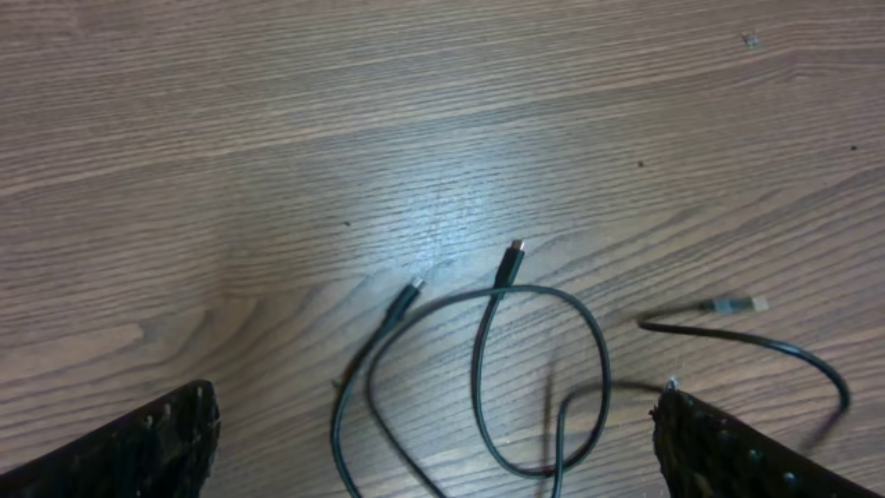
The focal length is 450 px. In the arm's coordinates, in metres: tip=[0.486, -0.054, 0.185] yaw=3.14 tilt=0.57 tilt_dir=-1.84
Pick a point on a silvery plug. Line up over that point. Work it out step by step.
Silvery plug: pixel (732, 303)
Going straight down, the gripper lands at: (391, 329)
Error right in the picture: about 0.244 m
Error up in the picture: about 0.016 m
Picture right, in the arm's axes = (cos(yaw), sin(yaw)) = (cos(3.14), sin(3.14)) = (-1.000, 0.002)
Picture up, in the arm's axes = (-sin(yaw), cos(yaw)) = (-0.002, -1.000)
Move = error right * picture right + error up * picture up = 0.244 * (-1.000, 0.002) + 0.016 * (-0.002, -1.000) = (-0.244, -0.016) m
Target = tip + move = (0.486, -0.054) + (-0.244, -0.016) = (0.242, -0.070) m
Distance to move = sqrt((-0.244)^2 + (-0.016)^2) = 0.245 m
Lined up to begin with (within 0.02 m)? 0.245 >= 0.02, so no
